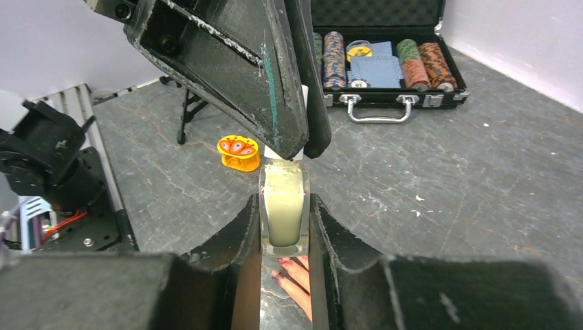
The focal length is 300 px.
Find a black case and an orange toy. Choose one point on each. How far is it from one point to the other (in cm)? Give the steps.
Black case: at (377, 20), depth ≈ 63.0 cm
Orange toy: at (237, 148), depth ≈ 44.0 cm
Offset across the image ≈ 38.7 cm
Depth offset = 63.0 − 44.0 = 19.0 cm
Straight-line distance = √(offset across the image² + depth offset²) = √(38.7² + 19.0²) = 43.1 cm
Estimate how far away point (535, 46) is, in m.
0.536
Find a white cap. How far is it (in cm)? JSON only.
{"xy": [270, 154], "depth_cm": 12.2}
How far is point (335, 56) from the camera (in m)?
0.556
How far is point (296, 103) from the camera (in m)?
0.107
